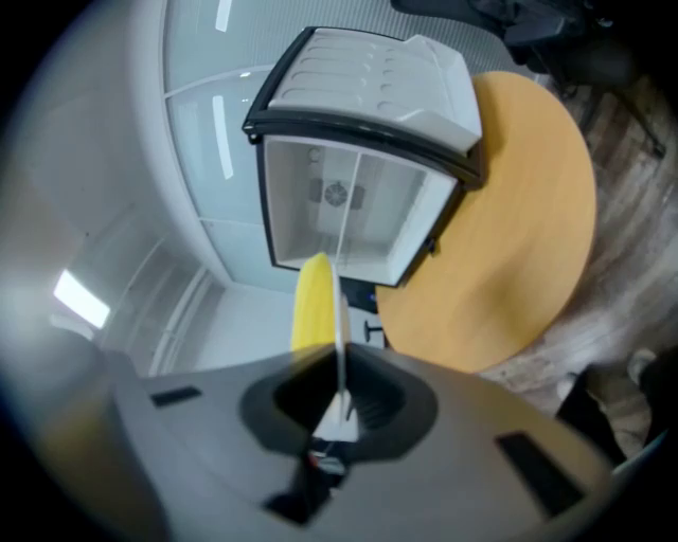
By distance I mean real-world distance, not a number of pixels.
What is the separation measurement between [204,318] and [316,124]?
275.3 centimetres

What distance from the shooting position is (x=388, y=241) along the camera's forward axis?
2.111 ft

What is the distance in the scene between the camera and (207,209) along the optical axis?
1146 mm

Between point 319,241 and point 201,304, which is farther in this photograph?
point 201,304

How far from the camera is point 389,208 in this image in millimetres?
540

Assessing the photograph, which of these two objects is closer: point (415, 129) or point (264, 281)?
point (415, 129)

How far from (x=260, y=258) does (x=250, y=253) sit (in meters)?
0.116

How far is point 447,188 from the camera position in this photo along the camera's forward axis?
29.8cm

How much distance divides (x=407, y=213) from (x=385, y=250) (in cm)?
18.1

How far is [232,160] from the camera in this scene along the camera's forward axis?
2.735 feet

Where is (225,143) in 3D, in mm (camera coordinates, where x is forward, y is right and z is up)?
(741, -753, 800)

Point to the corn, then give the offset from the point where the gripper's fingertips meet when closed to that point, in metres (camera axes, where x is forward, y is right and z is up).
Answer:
(310,307), offset (0.024, -0.019, 0.018)

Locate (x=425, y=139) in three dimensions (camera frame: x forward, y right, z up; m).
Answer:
(0.212, 0.145, 0.219)

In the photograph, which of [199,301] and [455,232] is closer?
[455,232]

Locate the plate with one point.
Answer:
(339, 319)

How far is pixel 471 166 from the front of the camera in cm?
22.3

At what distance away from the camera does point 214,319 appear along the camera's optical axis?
1.882 m

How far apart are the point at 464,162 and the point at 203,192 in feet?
5.398

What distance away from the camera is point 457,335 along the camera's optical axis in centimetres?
27.3
